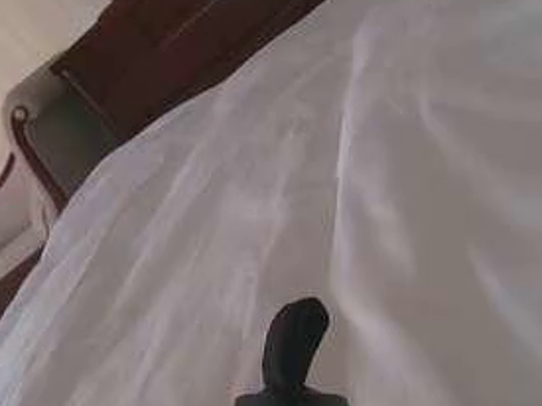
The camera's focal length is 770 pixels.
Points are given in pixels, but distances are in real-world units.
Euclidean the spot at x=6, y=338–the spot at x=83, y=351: 346 mm
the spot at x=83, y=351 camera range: 715 mm
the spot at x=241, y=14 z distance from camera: 2859 mm
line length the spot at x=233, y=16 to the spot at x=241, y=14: 31 mm
